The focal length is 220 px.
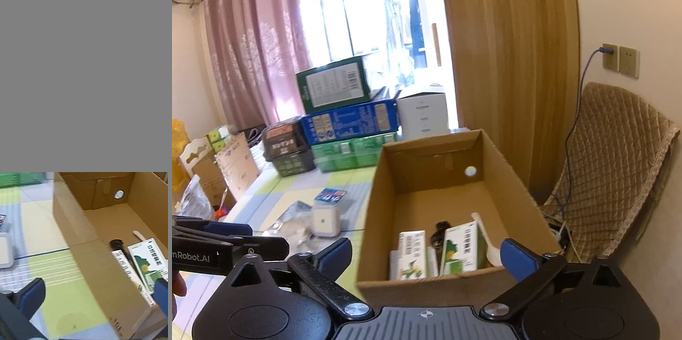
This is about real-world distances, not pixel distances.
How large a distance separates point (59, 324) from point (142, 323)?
13.9 centimetres

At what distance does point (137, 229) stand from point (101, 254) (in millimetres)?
234

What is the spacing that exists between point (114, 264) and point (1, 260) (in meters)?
0.211

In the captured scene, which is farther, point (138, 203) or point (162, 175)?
point (162, 175)

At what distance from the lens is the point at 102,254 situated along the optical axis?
0.287 meters

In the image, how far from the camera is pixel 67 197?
0.358 m

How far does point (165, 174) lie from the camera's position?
0.981 metres

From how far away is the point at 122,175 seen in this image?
469 millimetres

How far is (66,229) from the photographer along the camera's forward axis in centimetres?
40.8

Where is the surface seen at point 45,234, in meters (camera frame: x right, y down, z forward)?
(-0.081, -0.044, 0.450)

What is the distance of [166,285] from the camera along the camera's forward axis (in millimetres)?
125

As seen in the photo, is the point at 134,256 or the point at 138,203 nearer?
the point at 134,256

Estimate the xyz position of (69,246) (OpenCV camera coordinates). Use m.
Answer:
(-0.028, -0.018, 0.421)

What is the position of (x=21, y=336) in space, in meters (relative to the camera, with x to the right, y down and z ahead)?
(-0.021, 0.028, 0.068)

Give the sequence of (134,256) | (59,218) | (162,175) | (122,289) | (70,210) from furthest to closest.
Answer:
(162,175) → (59,218) → (134,256) → (70,210) → (122,289)

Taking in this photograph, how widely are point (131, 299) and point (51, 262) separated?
0.201m

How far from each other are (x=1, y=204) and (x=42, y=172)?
144 mm

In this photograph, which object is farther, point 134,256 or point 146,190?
point 146,190

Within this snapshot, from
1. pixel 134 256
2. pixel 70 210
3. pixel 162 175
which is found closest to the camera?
pixel 70 210

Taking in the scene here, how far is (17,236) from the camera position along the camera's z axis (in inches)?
17.17

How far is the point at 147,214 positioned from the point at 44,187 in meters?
0.283

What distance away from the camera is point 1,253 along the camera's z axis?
0.365 m

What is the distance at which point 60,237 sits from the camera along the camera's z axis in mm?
450
